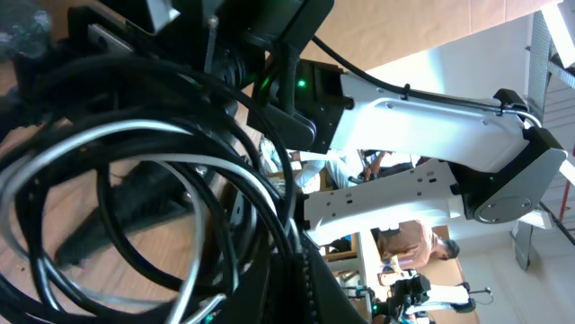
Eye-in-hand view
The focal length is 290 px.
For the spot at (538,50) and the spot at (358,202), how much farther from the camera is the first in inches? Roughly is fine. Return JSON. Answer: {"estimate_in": 90}
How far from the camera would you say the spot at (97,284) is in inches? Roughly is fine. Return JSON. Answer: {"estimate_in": 11}
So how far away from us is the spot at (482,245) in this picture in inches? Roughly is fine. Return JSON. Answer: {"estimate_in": 169}
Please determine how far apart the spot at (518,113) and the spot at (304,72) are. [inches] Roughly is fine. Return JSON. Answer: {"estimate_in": 8}
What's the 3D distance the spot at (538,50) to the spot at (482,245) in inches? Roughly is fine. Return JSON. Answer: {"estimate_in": 112}
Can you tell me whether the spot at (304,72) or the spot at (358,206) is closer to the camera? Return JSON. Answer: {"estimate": "spot at (304,72)"}
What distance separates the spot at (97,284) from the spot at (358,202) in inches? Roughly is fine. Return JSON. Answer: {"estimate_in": 12}
